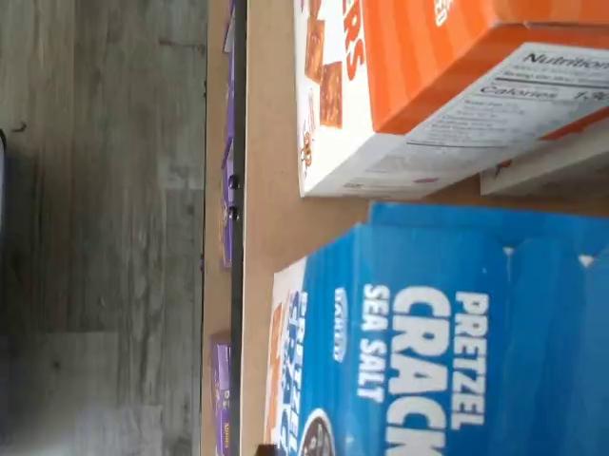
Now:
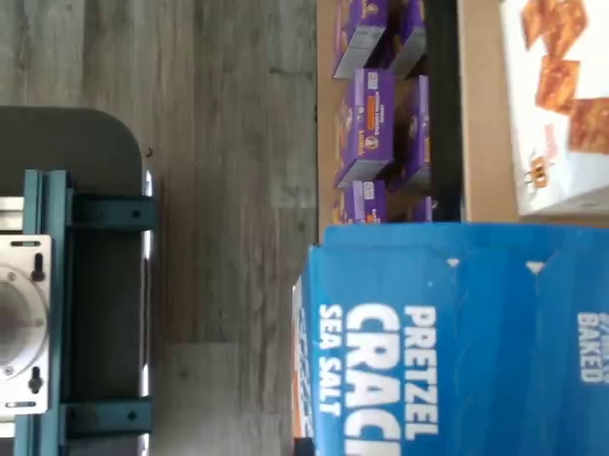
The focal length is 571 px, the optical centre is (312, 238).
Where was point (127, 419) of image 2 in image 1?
out of view
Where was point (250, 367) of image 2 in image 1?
[131, 356]
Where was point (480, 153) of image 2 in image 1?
[259, 127]
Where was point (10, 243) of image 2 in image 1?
out of view
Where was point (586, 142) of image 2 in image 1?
[328, 113]
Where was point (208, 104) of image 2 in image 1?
[90, 75]
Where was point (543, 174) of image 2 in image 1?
[309, 151]
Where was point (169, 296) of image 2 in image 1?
[42, 282]
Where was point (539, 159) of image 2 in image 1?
[307, 134]
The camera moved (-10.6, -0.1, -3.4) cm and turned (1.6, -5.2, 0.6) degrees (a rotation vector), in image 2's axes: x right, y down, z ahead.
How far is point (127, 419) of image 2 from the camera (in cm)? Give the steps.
In image 1: out of view, so can't triangulate
Depth by eye ≈ 66.9 cm
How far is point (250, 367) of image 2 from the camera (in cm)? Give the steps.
In image 1: (131, 356)
Lens distortion: small
Corrected for the turn = (131, 356) rotated by (-1.6, 5.2, -0.6) degrees = (187, 371)
Parallax in x = 187 - 250 = -63 px
Pixels from centre = 187 - 312 = -125 px
Depth = (focal length * move right - pixels from centre * move ahead) / parallax = (571 * (-10.6) - (-125) * (-3.4)) / (-63) = (-6052.6 - 425) / (-63) = -6477.6 / (-63) = 102.8 cm
